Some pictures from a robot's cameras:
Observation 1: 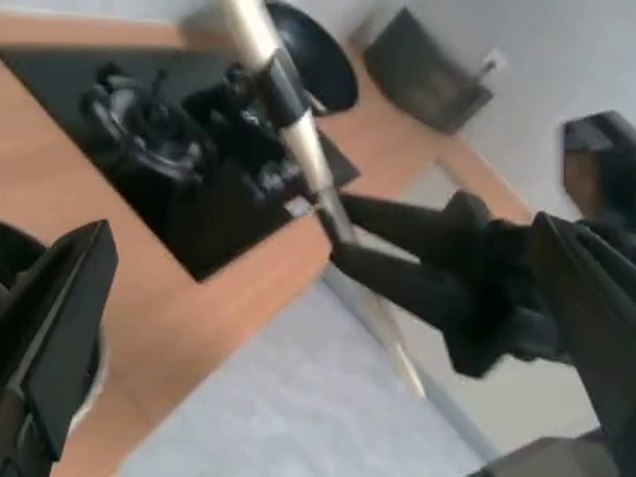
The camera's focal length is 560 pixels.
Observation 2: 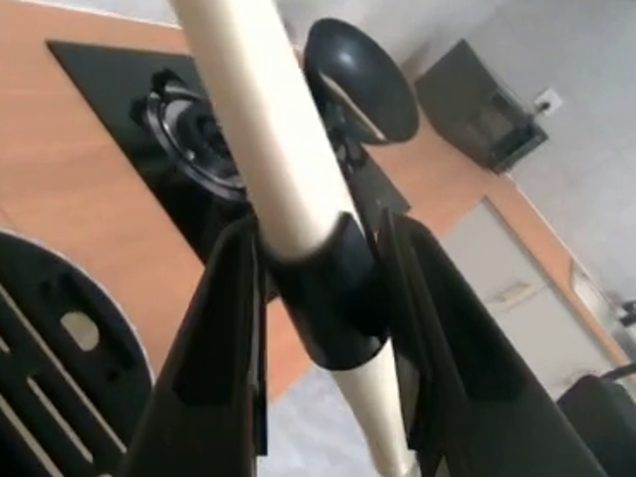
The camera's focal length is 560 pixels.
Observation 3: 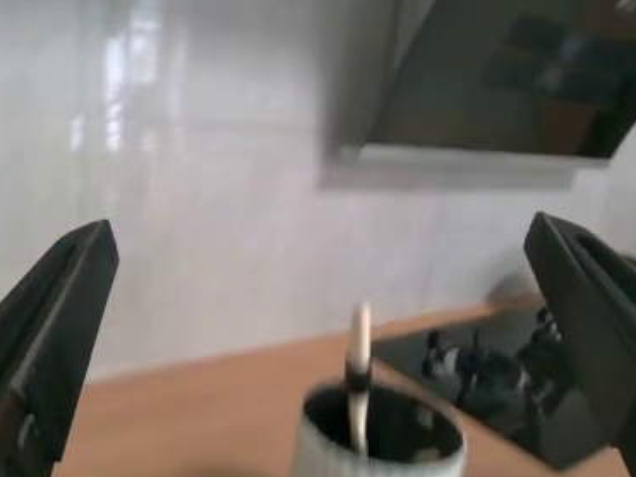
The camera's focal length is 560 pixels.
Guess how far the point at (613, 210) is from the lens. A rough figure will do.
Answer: About 1.7 meters.
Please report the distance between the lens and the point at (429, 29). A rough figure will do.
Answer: About 0.8 meters.
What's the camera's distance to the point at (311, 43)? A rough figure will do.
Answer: About 1.0 meters.
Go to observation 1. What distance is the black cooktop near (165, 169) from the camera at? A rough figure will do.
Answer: About 0.8 meters.
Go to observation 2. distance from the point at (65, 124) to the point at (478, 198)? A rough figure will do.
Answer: About 1.3 meters.
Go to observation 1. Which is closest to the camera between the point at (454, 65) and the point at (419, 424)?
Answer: The point at (454, 65).
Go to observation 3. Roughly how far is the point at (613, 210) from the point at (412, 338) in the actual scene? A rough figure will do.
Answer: About 0.9 meters.
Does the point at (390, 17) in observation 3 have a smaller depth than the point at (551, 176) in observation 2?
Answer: Yes.
